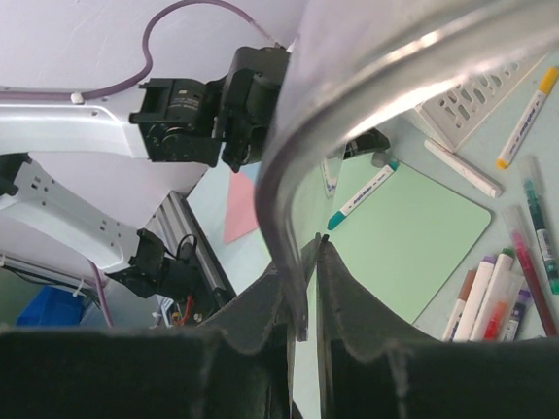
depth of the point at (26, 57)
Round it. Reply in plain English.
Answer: The scene depth at the point at (26, 57) is 76cm.
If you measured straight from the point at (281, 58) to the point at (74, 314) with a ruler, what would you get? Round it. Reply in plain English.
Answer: distance from the point at (281, 58) to the point at (74, 314) is roughly 90cm
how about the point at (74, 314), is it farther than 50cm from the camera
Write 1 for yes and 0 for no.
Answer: 1
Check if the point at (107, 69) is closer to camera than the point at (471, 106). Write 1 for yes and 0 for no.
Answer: 0
